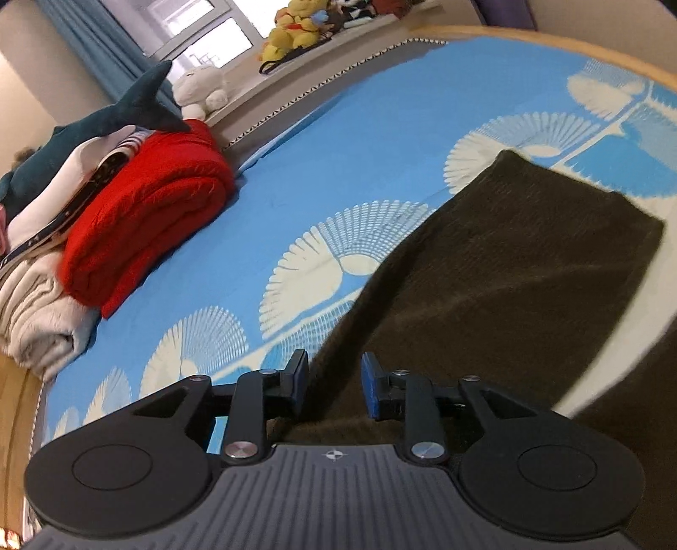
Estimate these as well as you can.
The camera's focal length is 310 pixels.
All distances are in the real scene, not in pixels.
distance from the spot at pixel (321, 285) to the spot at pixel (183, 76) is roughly 112.2 centimetres
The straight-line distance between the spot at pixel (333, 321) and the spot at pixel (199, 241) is 49.3 centimetres.
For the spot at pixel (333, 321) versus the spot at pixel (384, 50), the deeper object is the spot at pixel (384, 50).
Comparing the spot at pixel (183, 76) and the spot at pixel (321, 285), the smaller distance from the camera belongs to the spot at pixel (321, 285).
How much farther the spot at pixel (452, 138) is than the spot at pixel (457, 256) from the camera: 14.9 centimetres.
